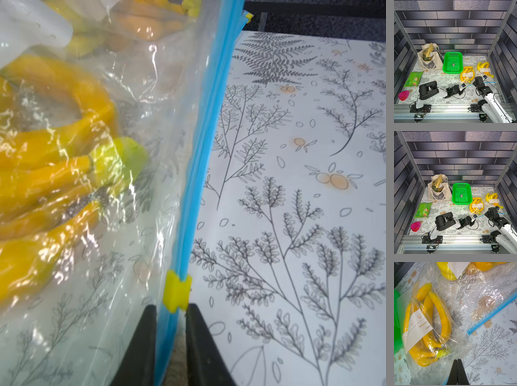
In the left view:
1. How far would the fingers have to move in a straight line to touch the zip-top bag near column 149, row 217?
Roughly 6.1 cm
